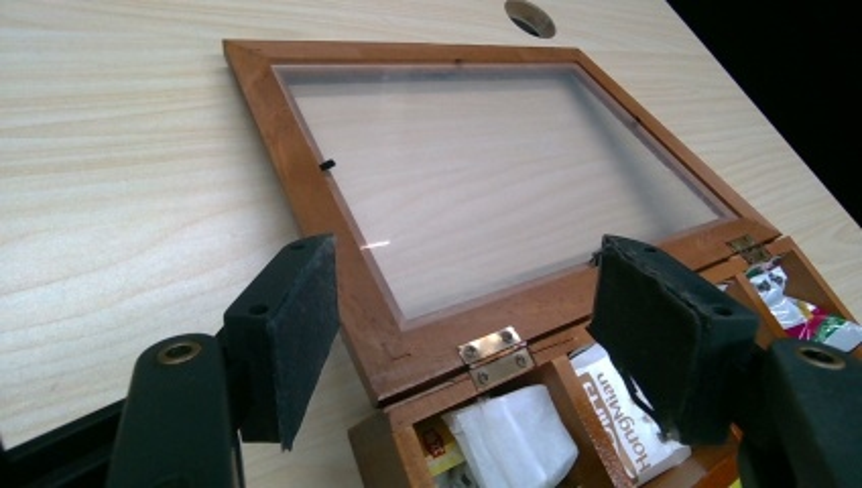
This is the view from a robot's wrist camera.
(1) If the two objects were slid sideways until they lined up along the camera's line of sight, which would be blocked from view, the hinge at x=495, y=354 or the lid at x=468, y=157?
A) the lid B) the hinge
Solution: A
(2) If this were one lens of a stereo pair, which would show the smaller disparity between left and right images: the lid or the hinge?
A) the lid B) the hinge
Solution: A
